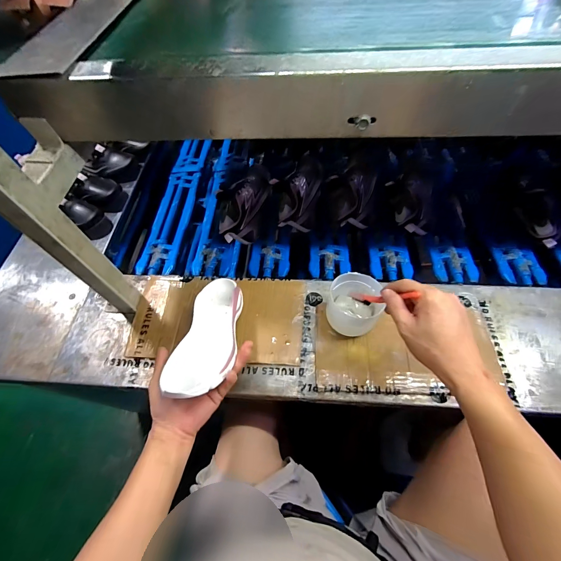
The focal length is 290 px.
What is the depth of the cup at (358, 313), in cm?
52.4
